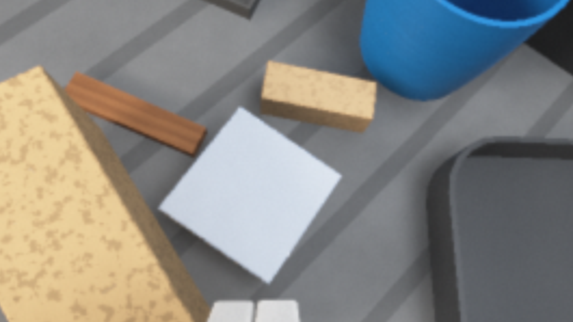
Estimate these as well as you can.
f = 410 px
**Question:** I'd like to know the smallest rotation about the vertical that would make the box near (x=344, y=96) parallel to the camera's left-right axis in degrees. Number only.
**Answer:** 9

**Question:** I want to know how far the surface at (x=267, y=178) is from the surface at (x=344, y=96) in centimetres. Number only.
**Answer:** 6.4

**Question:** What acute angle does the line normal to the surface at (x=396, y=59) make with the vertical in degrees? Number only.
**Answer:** 84

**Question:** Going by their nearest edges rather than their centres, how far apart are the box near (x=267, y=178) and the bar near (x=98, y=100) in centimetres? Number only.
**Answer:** 1.0

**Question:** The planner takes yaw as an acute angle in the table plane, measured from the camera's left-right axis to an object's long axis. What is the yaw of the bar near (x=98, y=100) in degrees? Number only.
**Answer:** 23

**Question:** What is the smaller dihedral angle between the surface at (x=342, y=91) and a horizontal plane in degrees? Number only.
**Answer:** 0

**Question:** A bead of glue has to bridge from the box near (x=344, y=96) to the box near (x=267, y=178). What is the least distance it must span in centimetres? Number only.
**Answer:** 1.3

